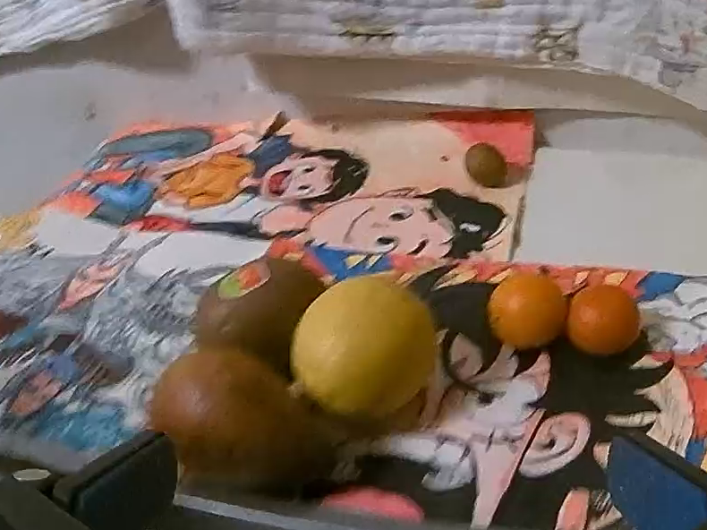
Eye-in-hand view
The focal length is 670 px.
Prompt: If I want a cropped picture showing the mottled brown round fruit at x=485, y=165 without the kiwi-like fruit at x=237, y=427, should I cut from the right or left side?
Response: left

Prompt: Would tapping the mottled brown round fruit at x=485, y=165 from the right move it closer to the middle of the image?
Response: yes

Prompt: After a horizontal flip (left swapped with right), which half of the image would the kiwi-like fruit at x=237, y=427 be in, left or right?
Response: right

